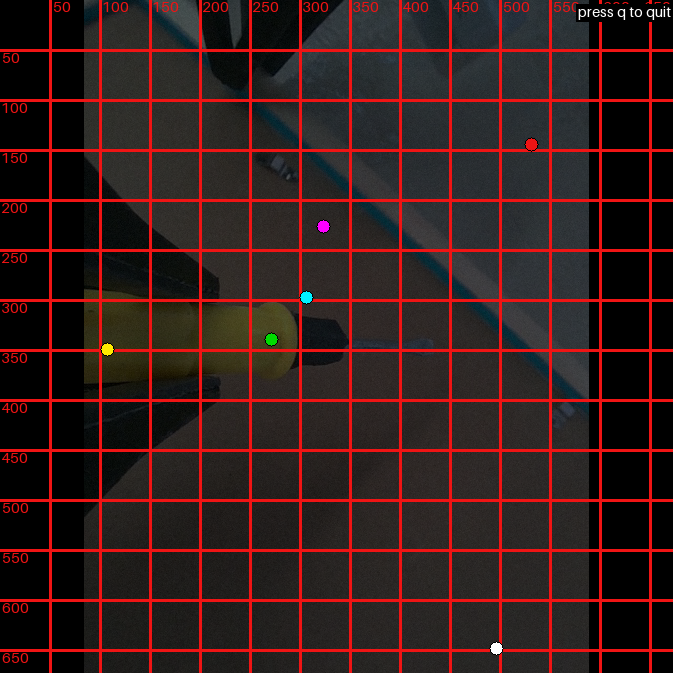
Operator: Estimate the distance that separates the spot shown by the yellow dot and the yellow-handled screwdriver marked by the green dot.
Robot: 1.3 in
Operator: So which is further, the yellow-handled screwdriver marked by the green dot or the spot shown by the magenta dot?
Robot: The spot shown by the magenta dot
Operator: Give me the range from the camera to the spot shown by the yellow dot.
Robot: 2.9 in
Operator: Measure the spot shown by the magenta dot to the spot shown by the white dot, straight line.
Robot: 8.2 in
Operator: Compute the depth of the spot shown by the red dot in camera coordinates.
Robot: 10.9 in
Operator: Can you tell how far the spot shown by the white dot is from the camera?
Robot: 6.9 in
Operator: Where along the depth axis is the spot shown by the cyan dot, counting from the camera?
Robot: 7.7 in
